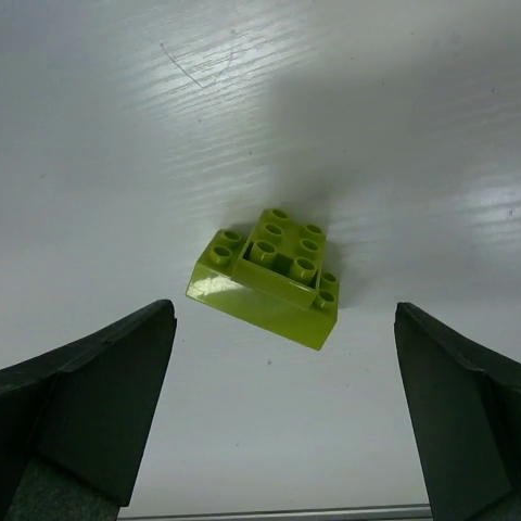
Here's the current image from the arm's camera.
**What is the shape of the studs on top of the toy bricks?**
Cylindrical with hollow tops

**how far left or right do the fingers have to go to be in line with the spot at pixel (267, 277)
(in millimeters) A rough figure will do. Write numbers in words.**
Left six millimetres

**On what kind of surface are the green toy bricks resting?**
On a whitish, glossy surface

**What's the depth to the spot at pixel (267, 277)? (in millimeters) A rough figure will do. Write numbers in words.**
One hundred sixty-one millimetres

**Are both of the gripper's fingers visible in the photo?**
Yes, both fingers are visible.

